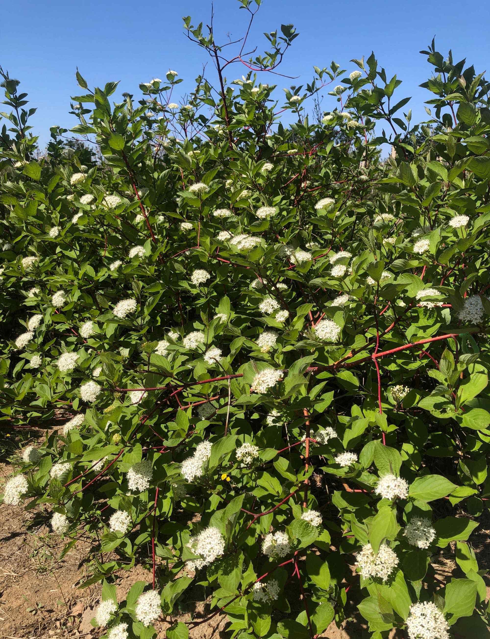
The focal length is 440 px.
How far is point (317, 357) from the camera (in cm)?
78.5
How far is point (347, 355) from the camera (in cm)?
74.7
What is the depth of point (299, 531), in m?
0.631
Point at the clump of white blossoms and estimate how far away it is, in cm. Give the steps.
Location: (377, 562)
Opposite edges: (357, 560), (397, 563)
Apparent size = sqrt((397 - 357)^2 + (563 - 560)^2) = 40 px
Real size: about 5.2 cm
Depth = focal length * real size / apparent size = 440 * 5.2 / 40 = 57.2 cm
